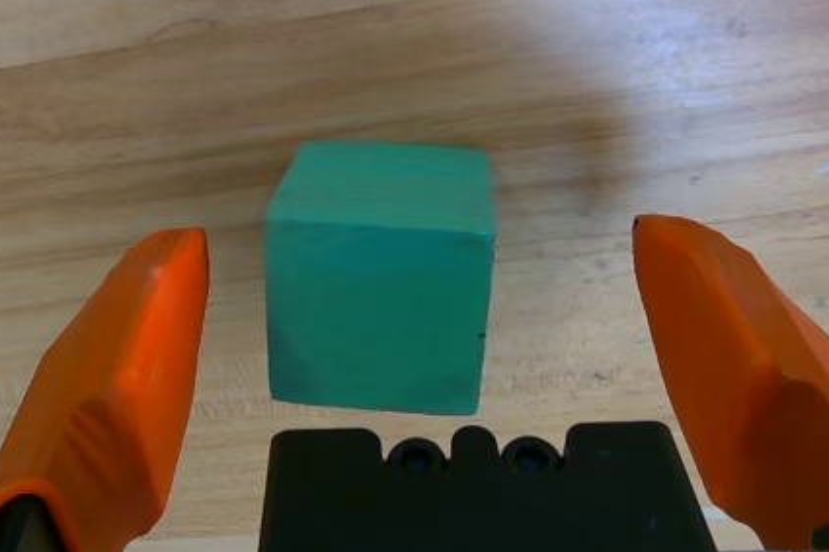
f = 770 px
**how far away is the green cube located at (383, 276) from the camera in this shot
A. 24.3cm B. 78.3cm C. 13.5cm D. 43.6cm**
C

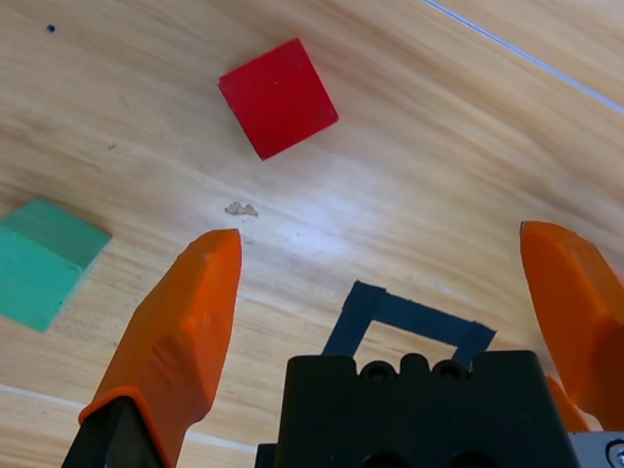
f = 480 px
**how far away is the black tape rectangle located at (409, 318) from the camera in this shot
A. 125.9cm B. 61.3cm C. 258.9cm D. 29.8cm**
D

